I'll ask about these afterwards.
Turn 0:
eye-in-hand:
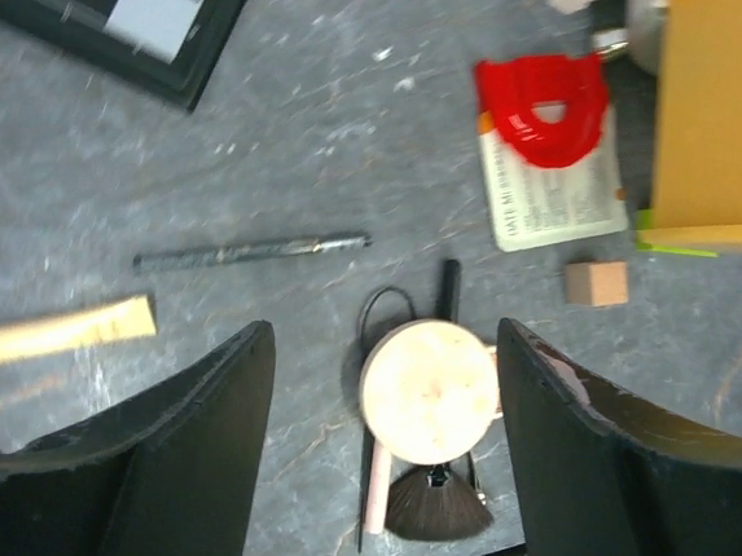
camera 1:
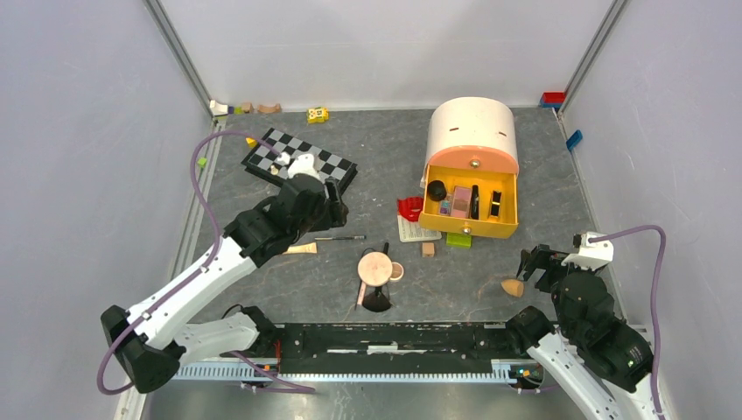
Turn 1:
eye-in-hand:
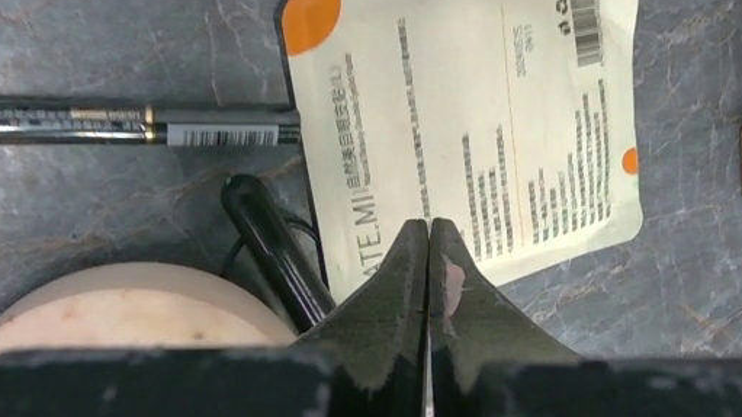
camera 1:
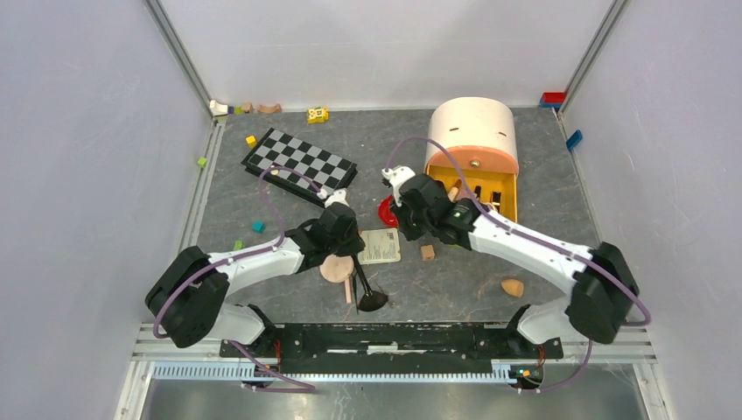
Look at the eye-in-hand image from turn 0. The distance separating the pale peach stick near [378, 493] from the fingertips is 24.3 cm.
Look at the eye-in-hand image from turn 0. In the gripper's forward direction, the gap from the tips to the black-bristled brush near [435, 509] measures 2.8 cm.
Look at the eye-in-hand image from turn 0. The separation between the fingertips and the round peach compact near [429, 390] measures 20.8 cm.
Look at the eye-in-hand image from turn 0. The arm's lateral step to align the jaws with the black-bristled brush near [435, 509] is 3.2 cm to the right.
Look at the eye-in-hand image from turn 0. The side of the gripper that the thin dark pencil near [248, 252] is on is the left.
